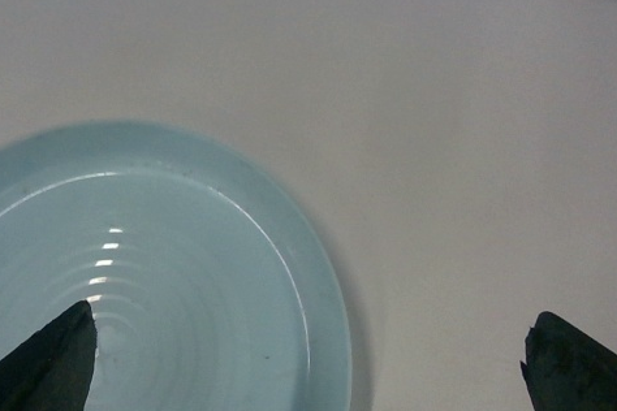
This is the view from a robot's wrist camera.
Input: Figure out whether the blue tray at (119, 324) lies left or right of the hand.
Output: left
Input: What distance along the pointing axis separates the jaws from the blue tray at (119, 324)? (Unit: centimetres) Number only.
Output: 7.3
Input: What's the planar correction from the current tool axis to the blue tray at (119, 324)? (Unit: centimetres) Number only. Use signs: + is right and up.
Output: [-6.5, -7.0]
